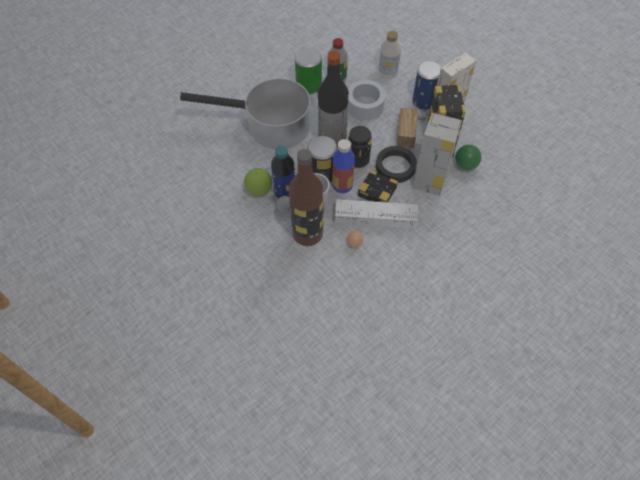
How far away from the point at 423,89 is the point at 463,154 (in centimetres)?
22.5

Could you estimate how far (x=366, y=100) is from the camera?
172.7 cm

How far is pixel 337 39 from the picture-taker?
1.662 metres

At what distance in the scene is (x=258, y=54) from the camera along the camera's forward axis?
1.826m

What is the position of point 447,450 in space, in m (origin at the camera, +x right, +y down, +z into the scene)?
(0.256, 0.423, 1.230)

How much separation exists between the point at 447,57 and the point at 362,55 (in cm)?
25.2

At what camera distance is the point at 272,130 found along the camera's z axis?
5.147ft

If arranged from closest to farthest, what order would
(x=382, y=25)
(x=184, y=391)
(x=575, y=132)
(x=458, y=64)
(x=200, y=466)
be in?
(x=200, y=466), (x=184, y=391), (x=458, y=64), (x=575, y=132), (x=382, y=25)

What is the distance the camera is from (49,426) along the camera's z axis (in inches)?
49.61

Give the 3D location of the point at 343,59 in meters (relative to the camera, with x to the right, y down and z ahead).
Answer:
(0.065, -0.496, 1.681)

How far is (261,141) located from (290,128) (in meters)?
0.101

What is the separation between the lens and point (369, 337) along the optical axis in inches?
53.42

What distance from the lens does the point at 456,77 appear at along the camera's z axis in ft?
5.015

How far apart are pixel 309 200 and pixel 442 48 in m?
0.810

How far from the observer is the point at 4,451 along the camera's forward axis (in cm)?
123.5

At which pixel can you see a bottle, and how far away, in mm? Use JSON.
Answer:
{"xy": [389, 56], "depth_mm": 1698}

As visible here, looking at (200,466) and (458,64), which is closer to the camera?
(200,466)

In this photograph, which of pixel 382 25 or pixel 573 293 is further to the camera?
pixel 382 25
